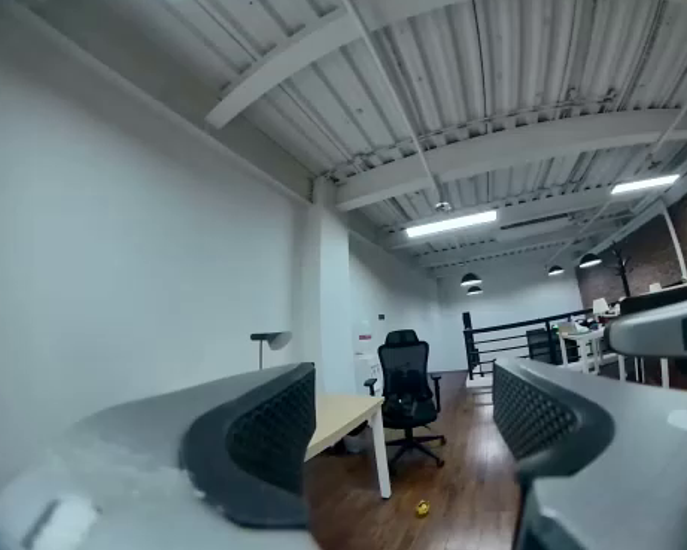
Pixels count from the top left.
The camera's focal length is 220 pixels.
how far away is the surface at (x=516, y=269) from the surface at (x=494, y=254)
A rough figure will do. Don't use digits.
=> Seventy-five centimetres
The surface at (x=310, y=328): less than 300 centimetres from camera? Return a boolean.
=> True
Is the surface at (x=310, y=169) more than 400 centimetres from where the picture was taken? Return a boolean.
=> False
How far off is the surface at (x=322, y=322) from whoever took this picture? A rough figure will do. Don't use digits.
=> Two hundred eighteen centimetres
